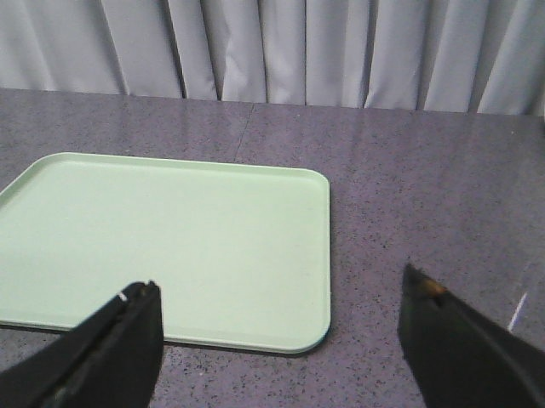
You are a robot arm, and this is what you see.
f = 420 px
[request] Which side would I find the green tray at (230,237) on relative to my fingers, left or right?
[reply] Left, no doubt.
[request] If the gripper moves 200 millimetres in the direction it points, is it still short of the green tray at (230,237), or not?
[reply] Yes
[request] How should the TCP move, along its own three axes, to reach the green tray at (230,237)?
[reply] Go 47 millimetres to the left, 127 millimetres down and 300 millimetres forward.
